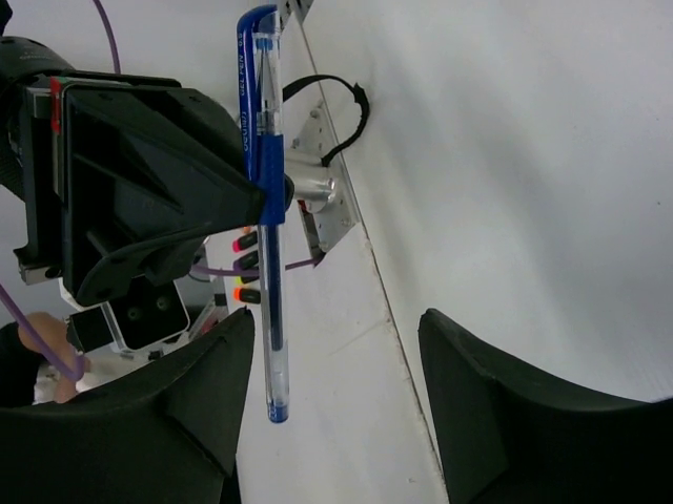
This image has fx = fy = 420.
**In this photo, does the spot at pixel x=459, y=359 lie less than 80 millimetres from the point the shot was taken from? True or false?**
False

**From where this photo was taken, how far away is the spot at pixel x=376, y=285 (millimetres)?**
Along the camera's viewing axis, the spot at pixel x=376, y=285 is 476 millimetres out.

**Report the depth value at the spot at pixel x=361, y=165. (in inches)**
Along the camera's viewing axis, the spot at pixel x=361, y=165 is 20.2 inches out.

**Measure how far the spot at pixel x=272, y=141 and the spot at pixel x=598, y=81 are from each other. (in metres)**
In the real scene, the spot at pixel x=272, y=141 and the spot at pixel x=598, y=81 are separated by 0.261 metres, point to point.

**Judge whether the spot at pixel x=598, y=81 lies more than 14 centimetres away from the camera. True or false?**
True

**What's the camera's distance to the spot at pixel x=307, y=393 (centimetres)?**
The distance from the camera to the spot at pixel x=307, y=393 is 60.4 centimetres.

